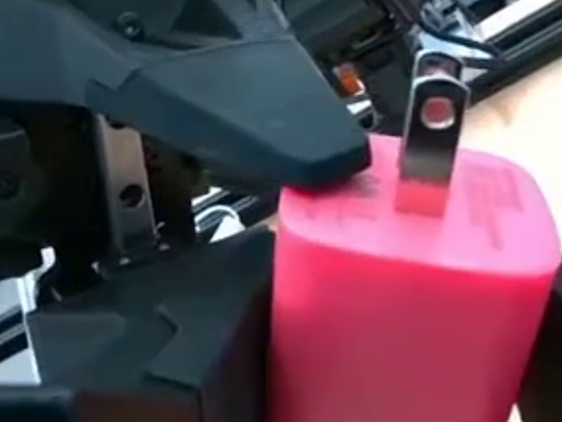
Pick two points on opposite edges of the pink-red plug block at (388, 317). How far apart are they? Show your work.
True size ≈ 3.2 cm
Edges: (272, 298), (532, 342)
Apparent size = sqrt((532 - 272)^2 + (342 - 298)^2) = 264 px
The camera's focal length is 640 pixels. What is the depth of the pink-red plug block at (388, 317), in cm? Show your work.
Distance from the camera = focal length * true size / apparent size = 640 * 3.2 / 264 = 7.8 cm
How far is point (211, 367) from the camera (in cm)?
6.3
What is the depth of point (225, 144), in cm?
8.4
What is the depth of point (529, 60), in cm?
51.3
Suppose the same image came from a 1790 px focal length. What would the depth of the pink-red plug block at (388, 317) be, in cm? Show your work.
Distance from the camera = focal length * true size / apparent size = 1790 * 3.2 / 264 = 21.7 cm
